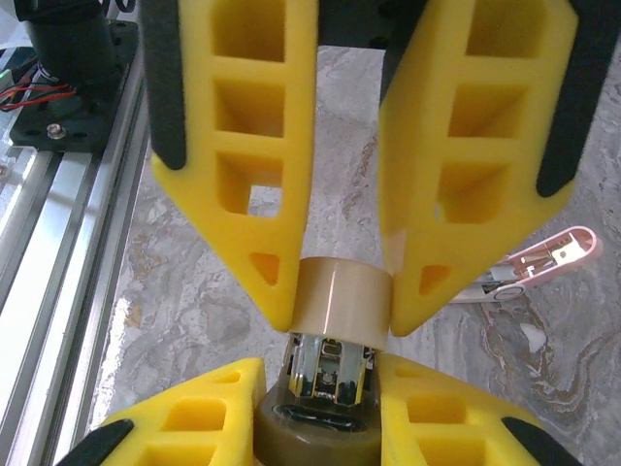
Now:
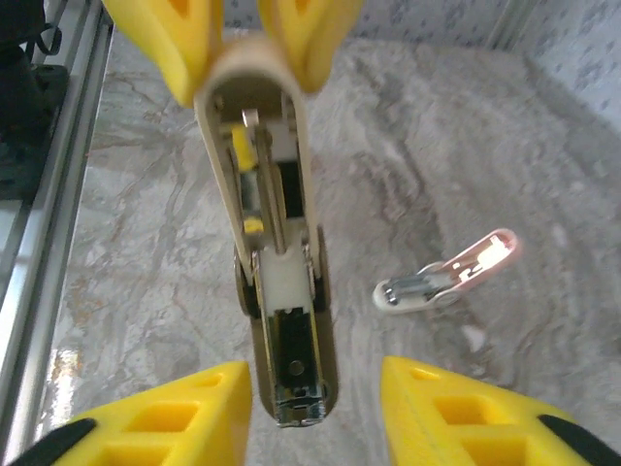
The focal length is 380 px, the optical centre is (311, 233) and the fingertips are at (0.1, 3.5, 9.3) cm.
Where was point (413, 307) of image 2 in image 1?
[470, 298]
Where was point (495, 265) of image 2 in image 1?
[565, 264]
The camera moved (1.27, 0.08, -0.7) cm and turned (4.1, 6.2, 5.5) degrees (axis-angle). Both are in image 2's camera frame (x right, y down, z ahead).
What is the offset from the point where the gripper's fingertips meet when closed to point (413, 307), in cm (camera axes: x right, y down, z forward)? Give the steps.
Match in image 1: (470, 298)
Lens distortion: small
With the camera's turn undone = (470, 298) rotated by (-4.1, -6.2, -5.5) degrees = (432, 310)
Shift in x = 432 - 413 = 19 px
Pixels from centre = 432 - 311 = 121 px
Depth = (focal length × move right - pixels from centre × move ahead) / shift = (380 × 1.27 - 121 × (-0.7)) / 19 = (482.6 - (-84.7)) / 19 = 567.3 / 19 = 29.9 cm
Right of the camera = (x - centre x) × depth / focal length = (413 - 311) × 29.9 / 380 = 8.0 cm
Down from the camera = (y - centre y) × depth / focal length = (307 - 233) × 29.9 / 380 = 5.8 cm
Offset = (right, down, depth) - fingertips = (8.0, 5.8, 29.9) - (0.1, 3.5, 9.3) = (7.9, 2.3, 20.6) cm
Between the fingers? no
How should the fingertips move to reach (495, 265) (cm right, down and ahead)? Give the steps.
Match in image 1: (565, 264)
Lens distortion: small, but the shift is too small to rely on once the turn is undone
Depth by eye ≈ 27.3 cm
Right of the camera = (x - centre x) × depth / focal length = (495 - 311) × 27.3 / 380 = 13.2 cm
Down from the camera = (y - centre y) × depth / focal length = (265 - 233) × 27.3 / 380 = 2.3 cm
Offset = (right, down, depth) - fingertips = (13.2, 2.3, 27.3) - (0.1, 3.5, 9.3) = (13.1, -1.2, 18.0) cm
Between the fingers? no
